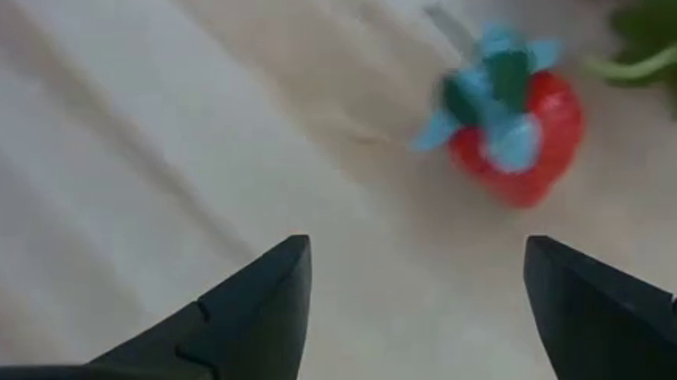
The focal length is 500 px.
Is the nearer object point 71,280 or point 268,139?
point 268,139

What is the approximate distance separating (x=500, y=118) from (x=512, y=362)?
0.08m

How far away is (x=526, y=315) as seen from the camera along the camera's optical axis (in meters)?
0.14

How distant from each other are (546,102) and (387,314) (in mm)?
80

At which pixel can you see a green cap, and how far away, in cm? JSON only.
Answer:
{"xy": [509, 78], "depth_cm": 9.9}

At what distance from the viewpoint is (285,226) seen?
0.525 ft

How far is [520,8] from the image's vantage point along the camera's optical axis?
125 millimetres

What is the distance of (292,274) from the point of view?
0.09m

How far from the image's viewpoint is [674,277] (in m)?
0.12

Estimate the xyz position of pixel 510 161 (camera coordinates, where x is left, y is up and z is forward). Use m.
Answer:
(-0.036, 0.006, 0.103)

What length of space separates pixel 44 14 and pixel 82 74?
0.03m

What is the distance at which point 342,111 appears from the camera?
5.79 inches

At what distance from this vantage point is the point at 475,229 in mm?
138

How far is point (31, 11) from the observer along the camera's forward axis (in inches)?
7.30

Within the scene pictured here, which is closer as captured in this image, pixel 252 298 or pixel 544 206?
pixel 252 298

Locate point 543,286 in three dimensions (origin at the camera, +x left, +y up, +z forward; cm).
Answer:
(-4.0, -1.9, 9.6)

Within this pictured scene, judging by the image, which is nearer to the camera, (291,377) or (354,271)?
(291,377)

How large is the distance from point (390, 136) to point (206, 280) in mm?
81
